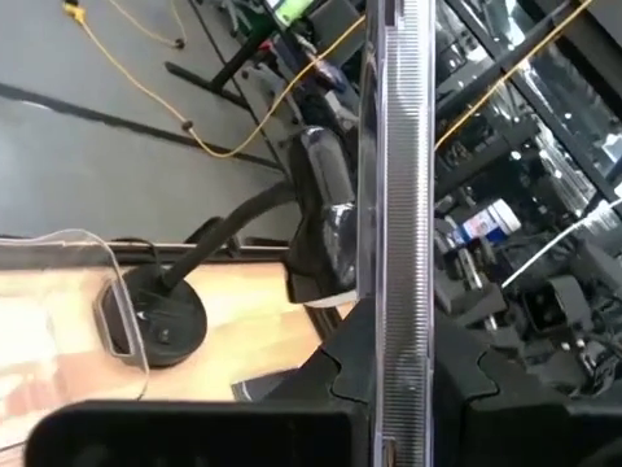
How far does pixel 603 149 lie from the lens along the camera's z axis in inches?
106.63

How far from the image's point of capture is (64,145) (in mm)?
1894

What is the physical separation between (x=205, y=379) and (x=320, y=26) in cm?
289.6

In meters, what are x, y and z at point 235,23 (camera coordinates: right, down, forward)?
(-0.843, -2.351, 4.783)

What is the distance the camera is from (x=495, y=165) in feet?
3.428

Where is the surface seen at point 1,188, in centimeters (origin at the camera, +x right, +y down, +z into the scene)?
(-110.2, -15.9, 156.4)

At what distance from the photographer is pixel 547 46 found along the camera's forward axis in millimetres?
2906

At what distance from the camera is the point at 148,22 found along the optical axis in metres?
3.199

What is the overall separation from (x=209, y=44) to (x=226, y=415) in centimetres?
430.8

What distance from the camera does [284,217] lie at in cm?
285.6

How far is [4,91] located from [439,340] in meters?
2.274

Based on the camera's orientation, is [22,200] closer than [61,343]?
No

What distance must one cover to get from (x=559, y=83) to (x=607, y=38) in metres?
0.375

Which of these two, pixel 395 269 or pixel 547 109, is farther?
pixel 547 109

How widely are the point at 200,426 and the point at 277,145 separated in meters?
3.763

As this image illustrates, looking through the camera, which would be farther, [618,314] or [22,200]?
[22,200]

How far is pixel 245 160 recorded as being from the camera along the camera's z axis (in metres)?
3.098

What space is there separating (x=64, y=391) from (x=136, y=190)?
70.22 inches

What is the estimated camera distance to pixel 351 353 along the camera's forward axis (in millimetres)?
70

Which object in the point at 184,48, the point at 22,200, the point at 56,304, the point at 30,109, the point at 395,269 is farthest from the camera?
the point at 184,48

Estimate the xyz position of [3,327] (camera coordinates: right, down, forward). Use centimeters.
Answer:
(-29.0, 8.9, 41.2)

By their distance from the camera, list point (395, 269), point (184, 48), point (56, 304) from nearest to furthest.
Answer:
1. point (395, 269)
2. point (56, 304)
3. point (184, 48)

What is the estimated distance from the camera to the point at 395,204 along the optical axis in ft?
0.254
